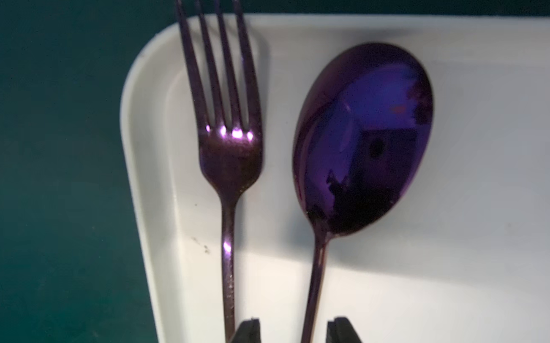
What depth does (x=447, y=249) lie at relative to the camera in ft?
0.34

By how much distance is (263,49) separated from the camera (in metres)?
0.09

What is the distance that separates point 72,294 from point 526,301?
0.677 ft

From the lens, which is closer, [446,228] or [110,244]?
[446,228]

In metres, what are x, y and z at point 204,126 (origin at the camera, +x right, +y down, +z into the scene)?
(-0.024, -0.014, 0.100)

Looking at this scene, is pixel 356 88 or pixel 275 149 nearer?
pixel 356 88

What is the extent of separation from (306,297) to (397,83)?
8.8 centimetres

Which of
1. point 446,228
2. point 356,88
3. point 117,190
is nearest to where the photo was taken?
point 356,88

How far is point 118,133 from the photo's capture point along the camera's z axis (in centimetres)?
11.6

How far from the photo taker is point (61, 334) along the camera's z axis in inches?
6.25

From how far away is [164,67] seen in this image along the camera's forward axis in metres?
0.10

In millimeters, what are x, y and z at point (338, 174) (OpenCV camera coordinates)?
(19, 1, 85)

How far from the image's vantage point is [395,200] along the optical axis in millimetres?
88

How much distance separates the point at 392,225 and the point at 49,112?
14.1 centimetres

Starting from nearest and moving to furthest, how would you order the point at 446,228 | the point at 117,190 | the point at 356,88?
the point at 356,88 → the point at 446,228 → the point at 117,190

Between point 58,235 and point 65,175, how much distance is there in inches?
1.22

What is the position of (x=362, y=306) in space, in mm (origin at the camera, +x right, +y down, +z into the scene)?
(38, 54, 118)

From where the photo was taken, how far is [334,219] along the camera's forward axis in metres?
0.09

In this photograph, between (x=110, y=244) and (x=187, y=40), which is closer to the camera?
(x=187, y=40)

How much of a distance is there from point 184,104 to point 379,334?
4.70 inches

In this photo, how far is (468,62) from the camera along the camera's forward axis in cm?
8.5

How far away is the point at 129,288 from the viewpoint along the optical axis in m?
0.14
